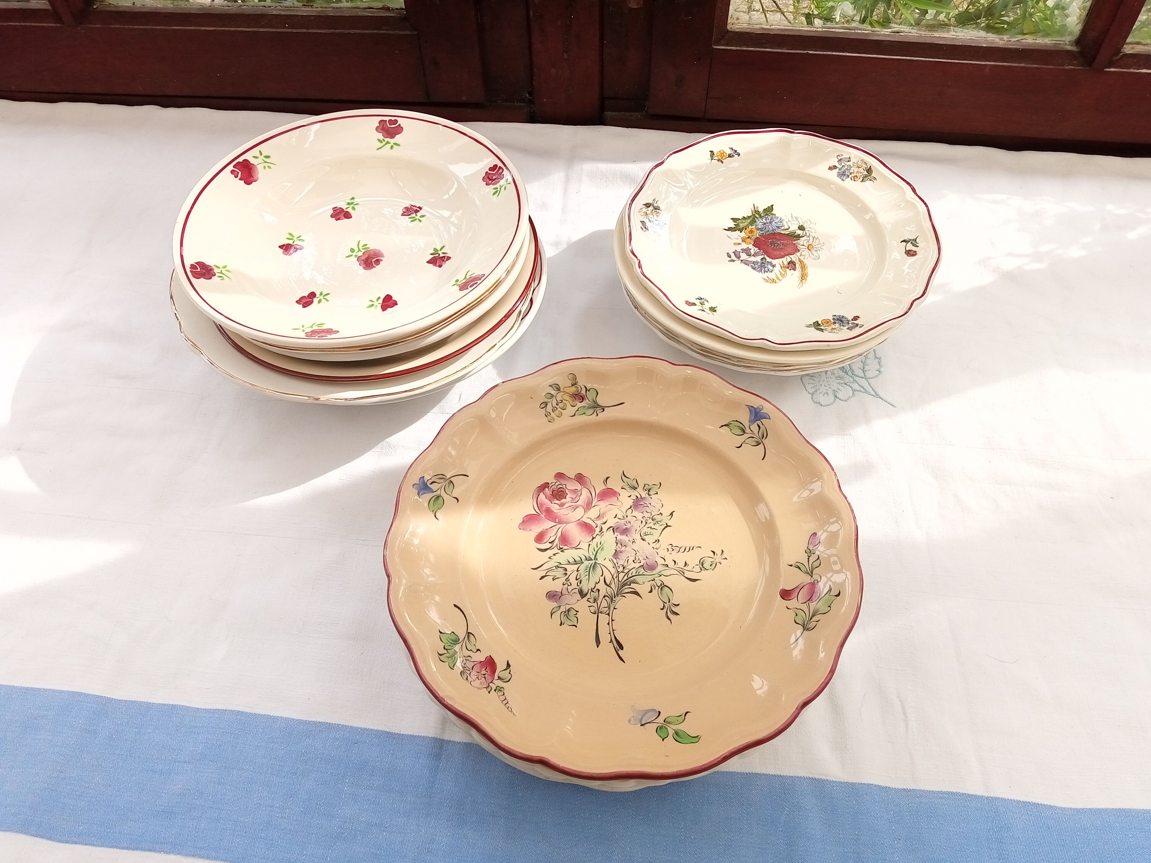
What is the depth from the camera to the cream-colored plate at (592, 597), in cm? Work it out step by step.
Edges: (385, 571), (861, 571)
Real span across the view ≈ 25.4 cm
Span in pixels = 861 - 385 = 476 px
Focal length ≈ 930 px
Depth = focal length × real span / span in pixels = 930 × 25.4 / 476 = 49.6 cm
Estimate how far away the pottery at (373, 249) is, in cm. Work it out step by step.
Edges: (172, 236), (530, 236)
Real span across the view ≈ 24.5 cm
Span in pixels = 530 - 172 = 358 px
Depth = focal length × real span / span in pixels = 930 × 24.5 / 358 = 63.6 cm
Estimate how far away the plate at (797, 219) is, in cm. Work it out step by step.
Edges: (625, 234), (936, 234)
Real span across the view ≈ 20.9 cm
Span in pixels = 936 - 625 = 311 px
Depth = focal length × real span / span in pixels = 930 × 20.9 / 311 = 62.5 cm
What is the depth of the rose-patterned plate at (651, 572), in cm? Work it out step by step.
Edges: (385, 569), (861, 569)
Real span across the view ≈ 25.5 cm
Span in pixels = 861 - 385 = 476 px
Depth = focal length × real span / span in pixels = 930 × 25.5 / 476 = 49.8 cm
